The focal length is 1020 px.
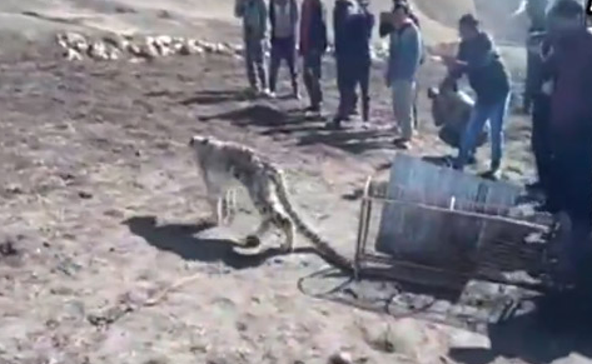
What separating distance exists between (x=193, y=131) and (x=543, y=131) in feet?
17.8

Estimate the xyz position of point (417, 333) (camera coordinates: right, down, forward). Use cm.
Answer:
(77, 96, 646)

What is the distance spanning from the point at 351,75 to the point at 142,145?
292 cm

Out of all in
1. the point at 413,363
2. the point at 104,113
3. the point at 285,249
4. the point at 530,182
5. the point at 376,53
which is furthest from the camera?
the point at 376,53

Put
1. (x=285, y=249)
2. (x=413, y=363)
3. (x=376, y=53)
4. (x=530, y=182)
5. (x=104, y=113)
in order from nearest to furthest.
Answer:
(x=413, y=363)
(x=285, y=249)
(x=530, y=182)
(x=104, y=113)
(x=376, y=53)

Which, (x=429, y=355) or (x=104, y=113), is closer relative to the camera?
(x=429, y=355)

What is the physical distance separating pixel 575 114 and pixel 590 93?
17cm

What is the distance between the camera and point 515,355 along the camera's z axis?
620 centimetres

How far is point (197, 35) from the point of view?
77.0ft

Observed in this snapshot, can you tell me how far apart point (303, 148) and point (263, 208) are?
383 centimetres

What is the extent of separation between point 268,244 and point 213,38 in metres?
15.9

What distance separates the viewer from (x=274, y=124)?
13204mm

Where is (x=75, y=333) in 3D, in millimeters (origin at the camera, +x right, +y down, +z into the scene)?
(-1340, 921, 6213)

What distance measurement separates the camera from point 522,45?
2533cm

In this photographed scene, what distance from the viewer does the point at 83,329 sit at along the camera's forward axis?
6272 millimetres

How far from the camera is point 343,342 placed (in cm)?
626

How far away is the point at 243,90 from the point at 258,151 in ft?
13.9

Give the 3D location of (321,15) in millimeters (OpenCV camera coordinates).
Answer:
(325, -2162, 13354)

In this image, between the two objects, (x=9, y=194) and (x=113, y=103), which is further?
(x=113, y=103)

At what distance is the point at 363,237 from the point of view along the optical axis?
744 cm

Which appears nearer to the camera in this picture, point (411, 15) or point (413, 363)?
point (413, 363)

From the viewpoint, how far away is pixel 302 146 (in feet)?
39.0

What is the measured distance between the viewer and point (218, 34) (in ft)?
79.7
